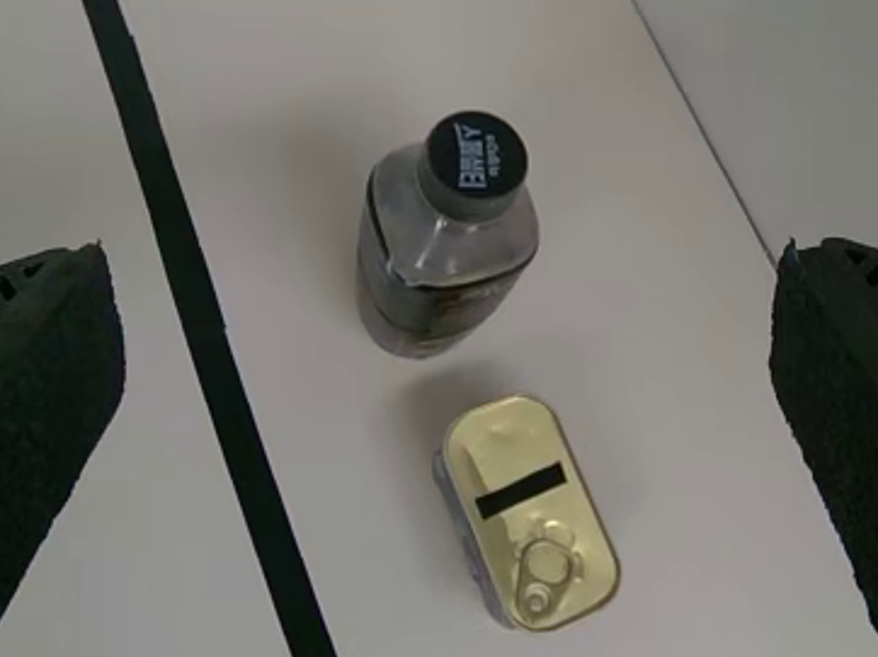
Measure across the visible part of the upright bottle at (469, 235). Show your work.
Physical size ≈ 7.6 cm
Endpoints: (360, 235), (539, 235)
Size in the image = 539 - 360 = 179 px
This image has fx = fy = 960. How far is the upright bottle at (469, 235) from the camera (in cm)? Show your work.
Distance = focal length · physical size / size in the image = 960 · 7.6 / 179 = 40.8 cm
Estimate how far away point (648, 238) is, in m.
0.55
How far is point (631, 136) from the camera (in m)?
0.58
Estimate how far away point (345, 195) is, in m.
0.52
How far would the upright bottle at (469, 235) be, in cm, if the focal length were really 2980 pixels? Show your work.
Distance = focal length · physical size / size in the image = 2980 · 7.6 / 179 = 126.5 cm
